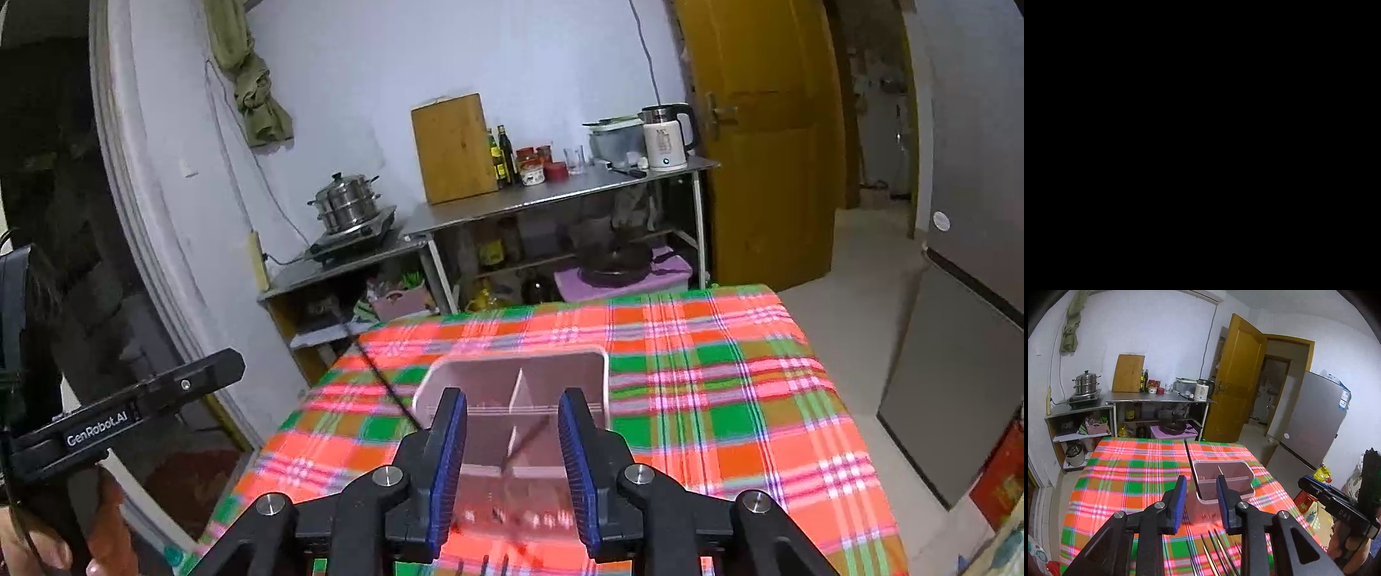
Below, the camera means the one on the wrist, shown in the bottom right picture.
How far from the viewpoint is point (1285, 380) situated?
2.542 metres

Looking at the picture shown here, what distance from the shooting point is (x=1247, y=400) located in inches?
82.06

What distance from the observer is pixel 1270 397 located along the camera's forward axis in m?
3.773

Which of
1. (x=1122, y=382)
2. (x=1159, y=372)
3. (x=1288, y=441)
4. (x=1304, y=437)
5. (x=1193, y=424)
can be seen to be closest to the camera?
(x=1304, y=437)

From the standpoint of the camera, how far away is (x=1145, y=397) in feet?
3.997

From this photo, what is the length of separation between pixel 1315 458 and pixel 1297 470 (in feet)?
0.711

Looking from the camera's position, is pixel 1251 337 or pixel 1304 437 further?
pixel 1251 337

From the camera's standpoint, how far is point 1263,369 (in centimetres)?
315.5

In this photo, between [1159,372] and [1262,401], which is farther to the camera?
[1262,401]

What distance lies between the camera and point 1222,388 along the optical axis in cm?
168.2

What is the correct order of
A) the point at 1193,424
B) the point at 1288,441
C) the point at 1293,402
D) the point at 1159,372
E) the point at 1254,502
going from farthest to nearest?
the point at 1293,402 > the point at 1193,424 > the point at 1159,372 > the point at 1288,441 > the point at 1254,502

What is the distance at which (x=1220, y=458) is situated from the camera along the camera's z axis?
600 mm

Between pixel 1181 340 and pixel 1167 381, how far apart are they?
1.884ft

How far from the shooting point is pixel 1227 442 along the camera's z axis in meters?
2.315

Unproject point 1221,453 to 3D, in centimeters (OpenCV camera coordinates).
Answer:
(7.9, 9.6, 64.7)

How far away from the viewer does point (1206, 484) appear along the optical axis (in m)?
0.287

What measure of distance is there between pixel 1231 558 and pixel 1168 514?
29.7 cm

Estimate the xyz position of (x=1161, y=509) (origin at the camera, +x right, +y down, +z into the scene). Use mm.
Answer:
(-26, 46, 71)

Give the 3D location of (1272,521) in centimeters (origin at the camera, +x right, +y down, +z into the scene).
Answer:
(4.2, 5.3, 6.2)

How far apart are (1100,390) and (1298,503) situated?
2.392m

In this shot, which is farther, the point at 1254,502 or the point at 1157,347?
the point at 1157,347

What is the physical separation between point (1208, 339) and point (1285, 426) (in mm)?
2359

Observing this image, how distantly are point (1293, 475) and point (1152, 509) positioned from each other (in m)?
1.390
